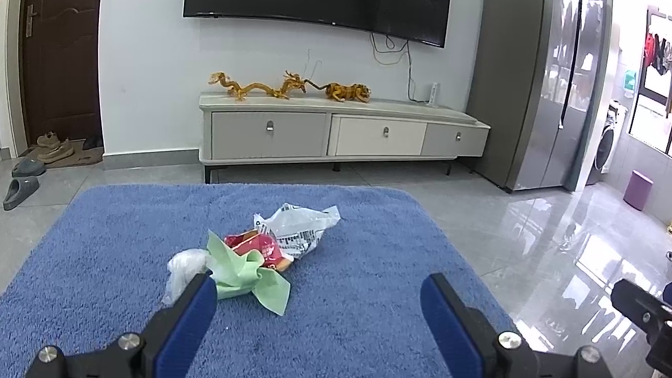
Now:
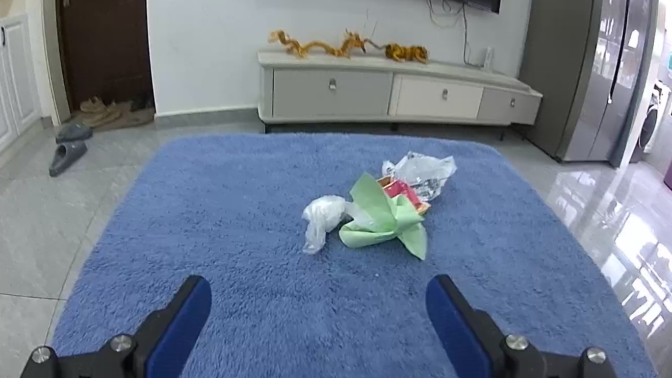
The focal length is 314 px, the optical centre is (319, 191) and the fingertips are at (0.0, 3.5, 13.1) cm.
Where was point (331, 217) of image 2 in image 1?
[189, 270]
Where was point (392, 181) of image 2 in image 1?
[255, 235]
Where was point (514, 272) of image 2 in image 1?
[389, 331]
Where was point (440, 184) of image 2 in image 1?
[316, 236]
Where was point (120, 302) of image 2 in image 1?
[20, 331]
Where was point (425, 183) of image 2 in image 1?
[300, 236]
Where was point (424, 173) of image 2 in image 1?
[300, 225]
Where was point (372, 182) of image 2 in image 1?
[219, 240]
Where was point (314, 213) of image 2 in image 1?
[174, 266]
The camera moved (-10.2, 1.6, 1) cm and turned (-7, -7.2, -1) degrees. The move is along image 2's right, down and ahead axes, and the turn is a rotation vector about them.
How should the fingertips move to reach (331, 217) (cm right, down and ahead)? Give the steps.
In image 1: (189, 270)
Lens distortion: too large to triangulate
Depth by eye ≈ 29.3 cm
Right of the camera = (x - centre x) · depth / focal length = (331 - 319) · 29.3 / 314 = 1.1 cm
Down from the camera = (y - centre y) · depth / focal length = (217 - 191) · 29.3 / 314 = 2.4 cm
Offset = (right, down, depth) - fingertips = (1.1, 2.4, 29.3) - (0.0, 3.5, 13.1) = (1.1, -1.1, 16.2) cm
If I closed now, would that point be between the fingertips? no
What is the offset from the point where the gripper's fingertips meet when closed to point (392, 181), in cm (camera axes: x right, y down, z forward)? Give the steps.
In image 1: (255, 235)
Lens distortion: small
With the camera's turn undone = (255, 235) rotated by (7, 7.2, 1) degrees = (295, 195)
Shift in x = 295 - 392 = -97 px
Pixels from centre = 295 - 319 = -24 px
Depth = (focal length · move right - pixels from centre · move ahead) / shift = (314 · (-10.2) - (-24) · 1) / (-97) = (-3202.8 - (-24)) / (-97) = -3178.8 / (-97) = 32.8 cm
Right of the camera ≈ 7.8 cm
Down from the camera ≈ -1.0 cm
Offset = (right, down, depth) - fingertips = (7.8, -1.0, 32.8) - (0.0, 3.5, 13.1) = (7.8, -4.5, 19.7) cm
If I closed now, would that point be between the fingertips? no
